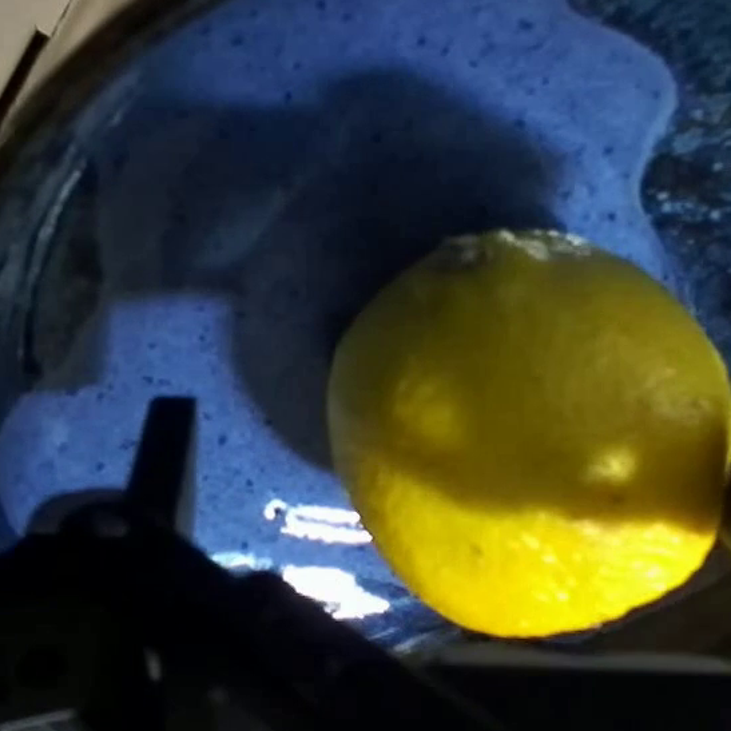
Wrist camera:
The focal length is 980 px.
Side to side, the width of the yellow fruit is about 6 cm.
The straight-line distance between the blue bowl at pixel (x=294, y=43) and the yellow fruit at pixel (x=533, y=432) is 7 cm.
